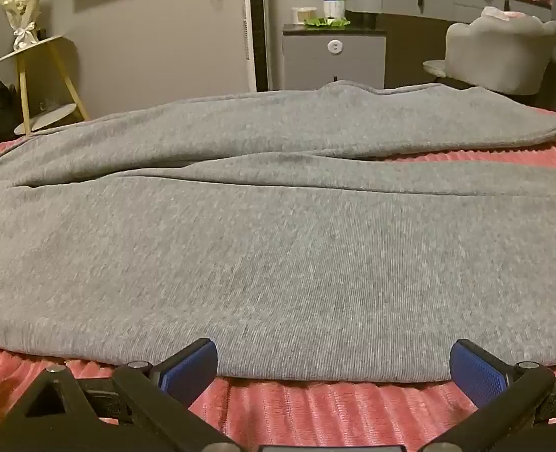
Prompt: need distance the spot at 334,72 to the spot at 473,273
[inches]
Response: Estimated: 53.4 inches.

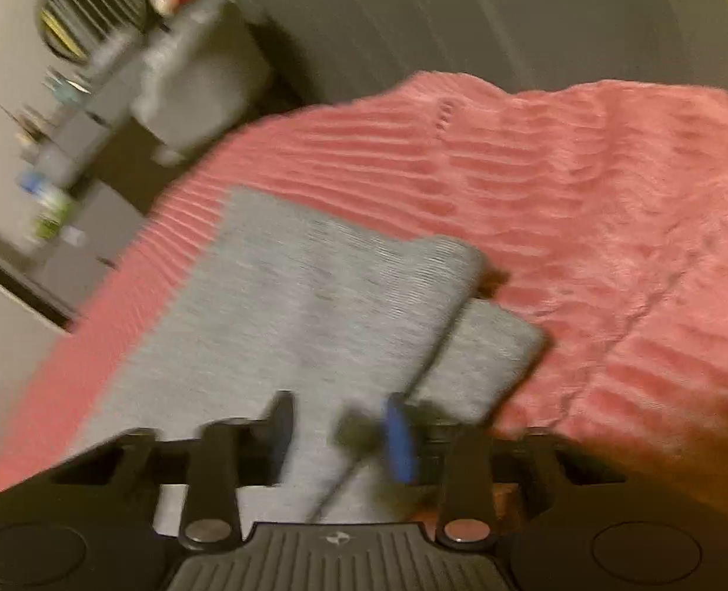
Prompt: need distance the spot at 715,225 to the spot at 615,60
[inches]
Response: Estimated: 31.4 inches.

